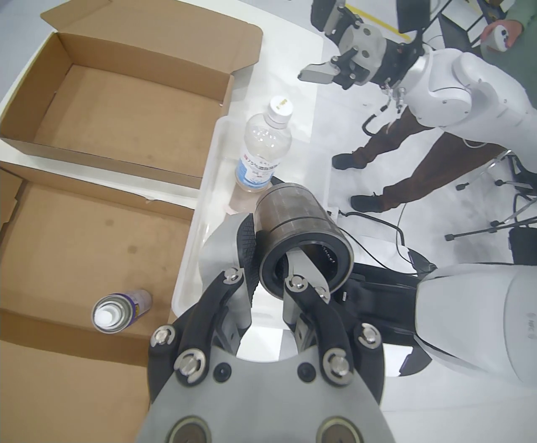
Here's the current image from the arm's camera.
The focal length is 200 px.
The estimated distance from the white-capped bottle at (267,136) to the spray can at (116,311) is 10.8 in.
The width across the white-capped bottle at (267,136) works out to 2.5 in.
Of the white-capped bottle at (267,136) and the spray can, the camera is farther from the white-capped bottle.
